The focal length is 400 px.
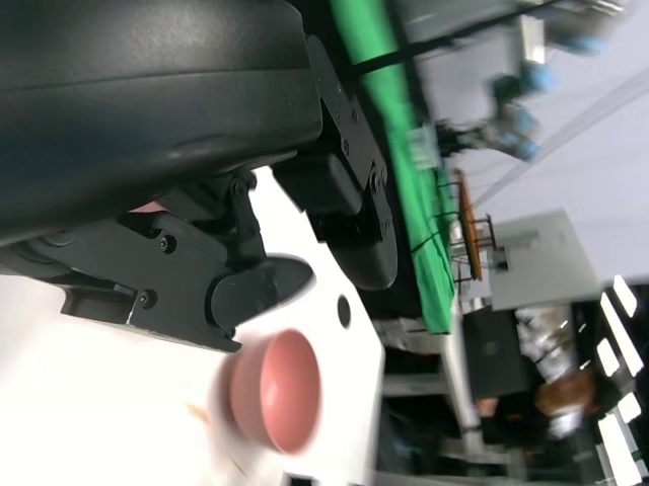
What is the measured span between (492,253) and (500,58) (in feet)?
2.497

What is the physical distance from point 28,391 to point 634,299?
2755 millimetres

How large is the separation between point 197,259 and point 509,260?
1.736 metres

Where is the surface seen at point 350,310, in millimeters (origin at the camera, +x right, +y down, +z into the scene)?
(38, 125, 743)

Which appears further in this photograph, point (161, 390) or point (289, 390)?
point (289, 390)

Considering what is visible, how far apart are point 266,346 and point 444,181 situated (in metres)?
1.084

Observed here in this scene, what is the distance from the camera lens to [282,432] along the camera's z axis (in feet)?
1.360

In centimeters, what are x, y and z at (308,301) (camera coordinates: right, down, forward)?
(-3.1, 8.6, 59.1)

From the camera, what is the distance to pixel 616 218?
6.704 feet

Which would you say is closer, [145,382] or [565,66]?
[145,382]

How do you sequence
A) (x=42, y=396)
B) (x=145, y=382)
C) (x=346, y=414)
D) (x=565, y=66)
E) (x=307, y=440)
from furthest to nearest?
1. (x=565, y=66)
2. (x=346, y=414)
3. (x=307, y=440)
4. (x=145, y=382)
5. (x=42, y=396)

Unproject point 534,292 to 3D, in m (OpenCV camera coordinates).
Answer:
(0.772, 0.185, 1.506)

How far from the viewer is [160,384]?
324 millimetres

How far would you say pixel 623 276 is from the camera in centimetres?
224.2

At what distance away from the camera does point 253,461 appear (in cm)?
42.2

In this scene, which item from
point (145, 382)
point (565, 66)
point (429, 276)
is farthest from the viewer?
point (565, 66)

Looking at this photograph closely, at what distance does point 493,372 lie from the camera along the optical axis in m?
1.445

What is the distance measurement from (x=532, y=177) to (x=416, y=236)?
130.1cm

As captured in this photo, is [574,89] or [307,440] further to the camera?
[574,89]

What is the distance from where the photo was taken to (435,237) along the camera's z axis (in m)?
1.124

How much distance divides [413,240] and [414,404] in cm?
69.0

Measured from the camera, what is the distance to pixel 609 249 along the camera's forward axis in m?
2.165

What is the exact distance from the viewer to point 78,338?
265 millimetres
